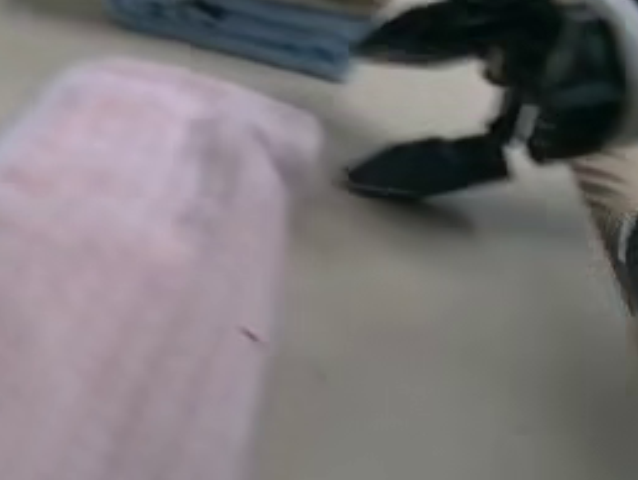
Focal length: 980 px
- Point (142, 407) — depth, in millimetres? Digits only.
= 253
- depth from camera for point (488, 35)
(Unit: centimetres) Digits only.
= 38.9
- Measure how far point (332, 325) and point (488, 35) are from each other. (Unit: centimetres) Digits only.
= 14.3
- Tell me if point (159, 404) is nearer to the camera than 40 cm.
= yep
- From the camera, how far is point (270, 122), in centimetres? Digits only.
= 43.6
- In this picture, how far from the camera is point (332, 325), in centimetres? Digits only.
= 31.8
